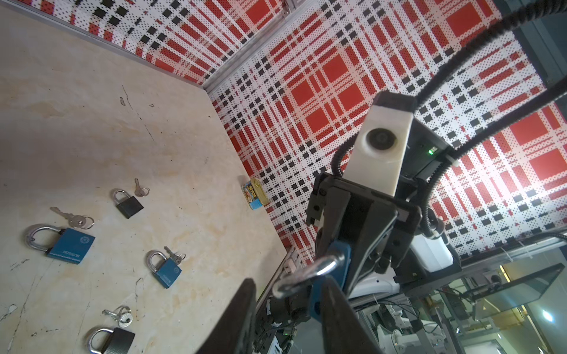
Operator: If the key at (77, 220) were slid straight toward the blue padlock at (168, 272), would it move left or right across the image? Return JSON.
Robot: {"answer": "right"}
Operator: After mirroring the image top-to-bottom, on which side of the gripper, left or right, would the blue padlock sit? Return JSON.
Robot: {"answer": "left"}
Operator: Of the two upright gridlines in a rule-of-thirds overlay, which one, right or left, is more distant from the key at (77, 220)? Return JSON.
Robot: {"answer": "right"}
